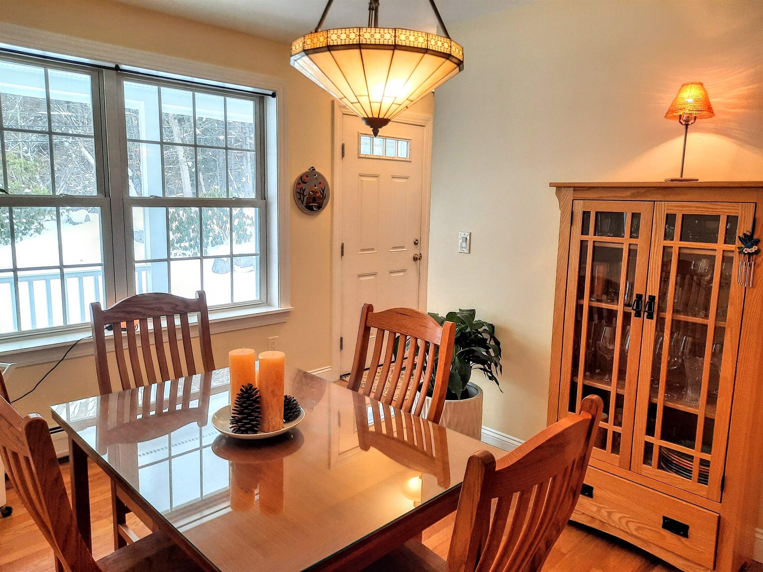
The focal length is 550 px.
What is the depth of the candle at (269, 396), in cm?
161.5
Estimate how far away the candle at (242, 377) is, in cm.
163.4
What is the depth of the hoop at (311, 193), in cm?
397.4
